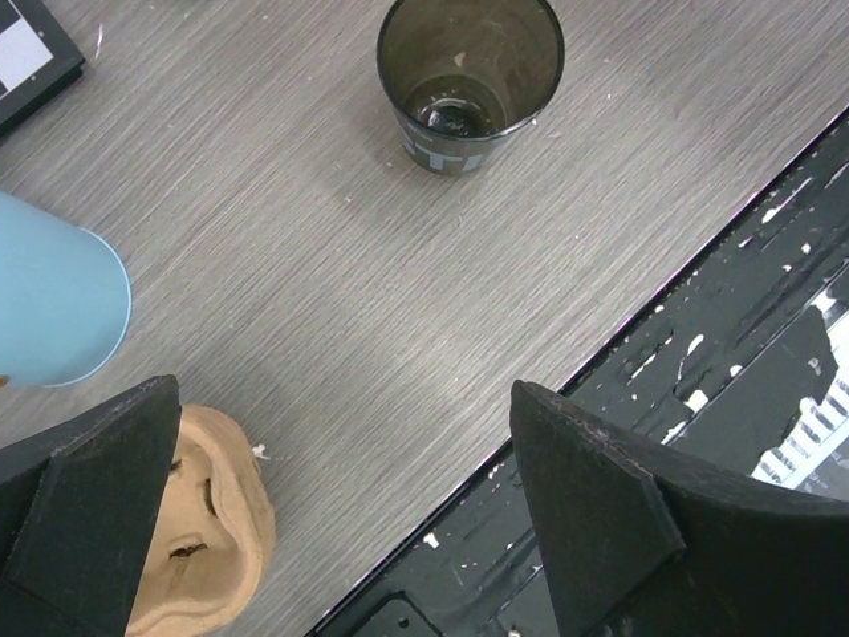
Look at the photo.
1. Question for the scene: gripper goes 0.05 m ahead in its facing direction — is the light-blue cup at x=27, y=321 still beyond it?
yes
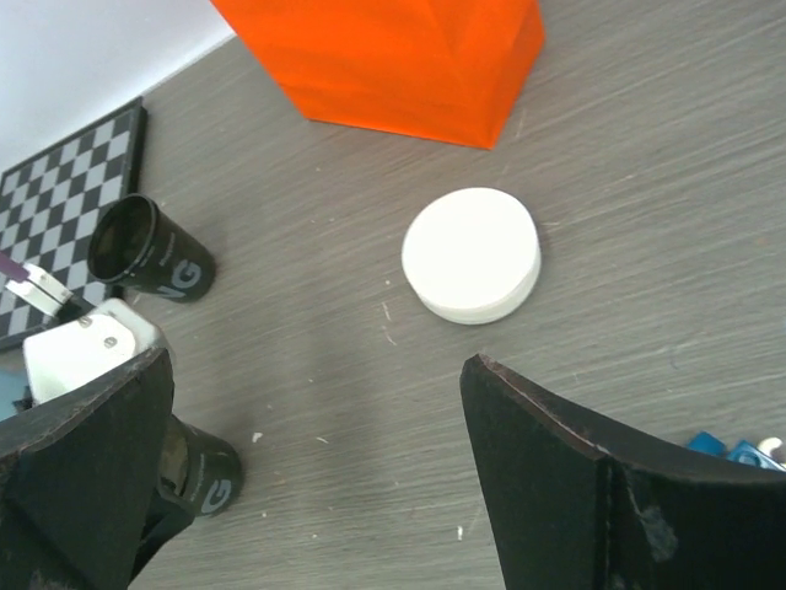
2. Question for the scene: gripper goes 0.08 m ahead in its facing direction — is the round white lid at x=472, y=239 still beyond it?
yes
